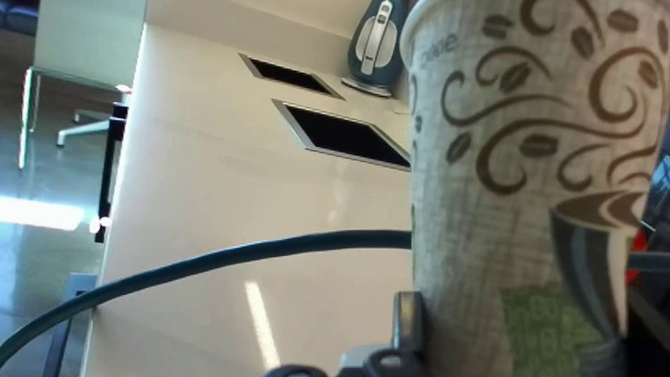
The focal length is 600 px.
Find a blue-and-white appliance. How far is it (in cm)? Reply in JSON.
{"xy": [378, 42], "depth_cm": 144.2}
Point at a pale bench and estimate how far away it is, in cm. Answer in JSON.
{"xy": [228, 188], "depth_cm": 53.5}
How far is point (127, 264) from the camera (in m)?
0.362
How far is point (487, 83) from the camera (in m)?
0.134
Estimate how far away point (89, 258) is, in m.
2.122
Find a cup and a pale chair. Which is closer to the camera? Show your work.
Cup: at (529, 205), depth ≈ 13.5 cm
Pale chair: at (84, 25), depth ≈ 260.3 cm
Depths: 13.5 < 260.3
Answer: cup
